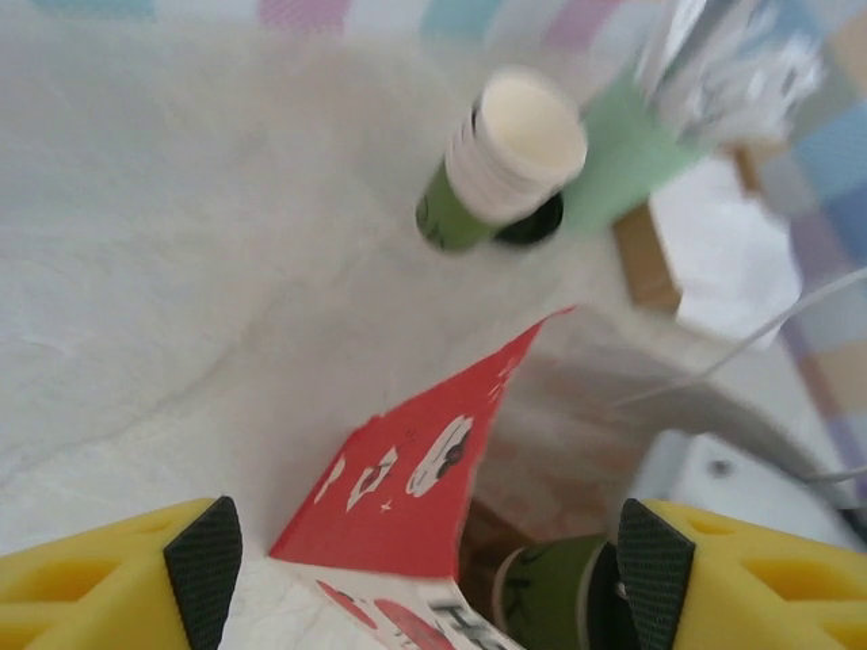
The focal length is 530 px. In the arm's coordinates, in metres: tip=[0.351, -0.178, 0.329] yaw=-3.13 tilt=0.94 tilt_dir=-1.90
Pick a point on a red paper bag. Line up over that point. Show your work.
Red paper bag: at (421, 467)
Where the gripper would land: (238, 550)
Gap right in the picture ≈ 0.047 m
Gap up in the picture ≈ 0.029 m
Picture right, in the arm's axes = (cos(yaw), sin(yaw)) = (cos(-3.13), sin(-3.13)) = (-1.000, -0.012)
Picture up, in the arm's axes = (-sin(yaw), cos(yaw)) = (0.012, -1.000)
Move = gap right × picture right + gap up × picture up = 0.047 × (-1.000, -0.012) + 0.029 × (0.012, -1.000) = (-0.047, -0.030) m
Target = tip + move = (0.351, -0.178) + (-0.047, -0.030) = (0.304, -0.208) m
Length of the move = √((-0.047)² + (-0.030)²) = 0.056 m
Lined up already (within 0.02 m)? 0.056 ≥ 0.02, so no
